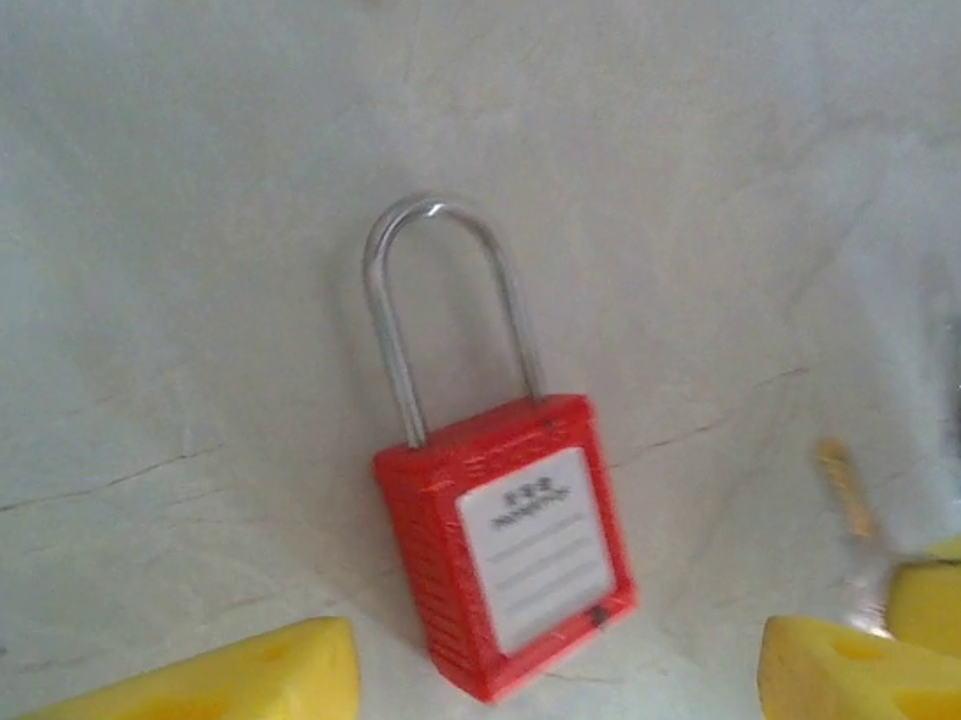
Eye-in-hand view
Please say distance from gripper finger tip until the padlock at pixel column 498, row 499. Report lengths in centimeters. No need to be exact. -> My estimate: 3 cm.
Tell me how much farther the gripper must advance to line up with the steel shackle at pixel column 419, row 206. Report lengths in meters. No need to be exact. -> Estimated 0.06 m.
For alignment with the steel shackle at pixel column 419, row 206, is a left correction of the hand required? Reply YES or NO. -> YES
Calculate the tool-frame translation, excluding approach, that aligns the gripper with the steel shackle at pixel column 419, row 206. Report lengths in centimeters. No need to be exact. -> Move the gripper 3 cm to the left and 5 cm up.
